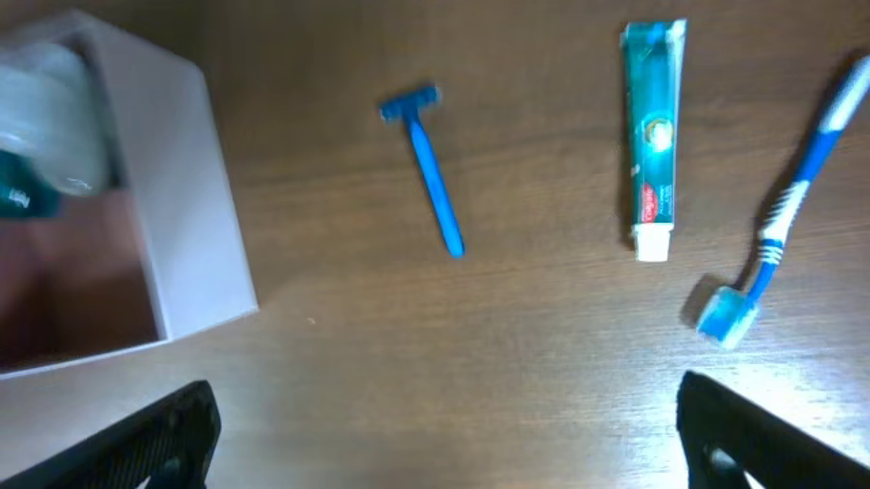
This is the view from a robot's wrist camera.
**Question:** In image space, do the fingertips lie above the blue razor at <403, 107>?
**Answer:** No.

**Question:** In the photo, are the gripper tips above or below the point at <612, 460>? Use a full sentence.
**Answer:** The gripper tips appear above the point at <612, 460> in the photo.

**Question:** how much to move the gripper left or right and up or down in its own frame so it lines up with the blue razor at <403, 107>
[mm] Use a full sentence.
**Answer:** The in-plane displacement from the gripper axis to the blue razor at <403, 107> amounts to 21 mm left and 30 mm up.

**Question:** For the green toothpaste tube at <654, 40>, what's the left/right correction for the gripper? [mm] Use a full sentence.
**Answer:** Compared with the fingertips, the green toothpaste tube at <654, 40> sits off to the side by 138 mm right.

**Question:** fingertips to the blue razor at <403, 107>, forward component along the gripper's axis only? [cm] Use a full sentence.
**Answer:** In the gripper's forward direction, the gap from the tips to the blue razor at <403, 107> measures 24.4 cm.

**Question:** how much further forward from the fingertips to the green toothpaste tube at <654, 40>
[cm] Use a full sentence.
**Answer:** In the gripper's forward direction, the gap from the tips to the green toothpaste tube at <654, 40> measures 23.0 cm.

